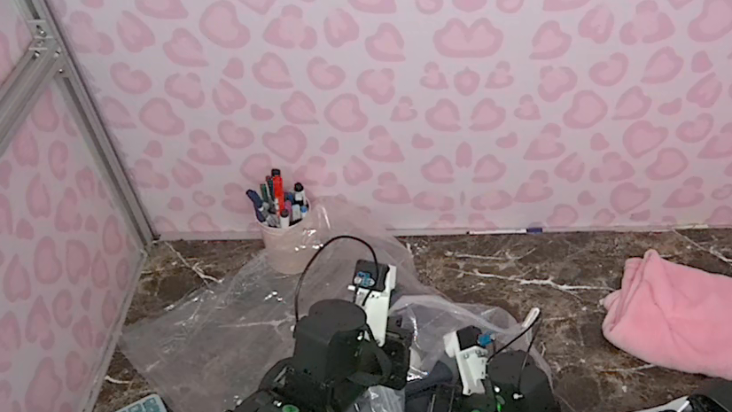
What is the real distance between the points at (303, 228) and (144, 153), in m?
0.308
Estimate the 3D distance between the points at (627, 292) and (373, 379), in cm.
56.3
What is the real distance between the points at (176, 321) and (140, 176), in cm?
27.5
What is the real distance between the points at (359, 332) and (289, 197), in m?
0.533
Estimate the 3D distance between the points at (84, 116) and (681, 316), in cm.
99.2
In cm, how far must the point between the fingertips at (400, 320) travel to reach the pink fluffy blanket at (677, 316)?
48.8
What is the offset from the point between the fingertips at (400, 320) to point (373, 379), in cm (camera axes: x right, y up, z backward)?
-2.0, -5.4, 15.7
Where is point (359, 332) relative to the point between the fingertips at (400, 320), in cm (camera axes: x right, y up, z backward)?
-3.0, -0.3, 20.2
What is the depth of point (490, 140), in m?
1.125
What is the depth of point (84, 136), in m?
1.062
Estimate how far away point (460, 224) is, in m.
1.264
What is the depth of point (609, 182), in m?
1.191
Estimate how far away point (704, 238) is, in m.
1.234
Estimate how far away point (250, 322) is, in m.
1.108
